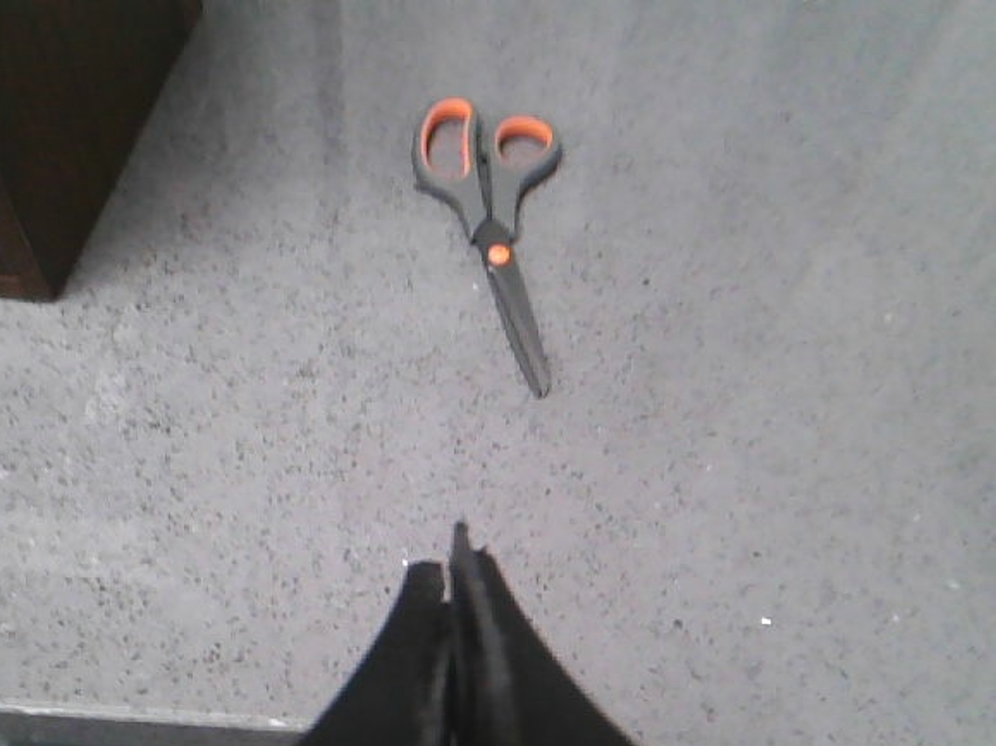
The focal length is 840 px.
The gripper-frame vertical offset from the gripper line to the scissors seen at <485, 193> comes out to 16 mm up.
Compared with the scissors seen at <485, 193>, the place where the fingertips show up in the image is lower.
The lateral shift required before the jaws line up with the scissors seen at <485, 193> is 17 mm right.
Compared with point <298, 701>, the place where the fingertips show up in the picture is higher.
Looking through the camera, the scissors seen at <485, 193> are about 424 mm away.
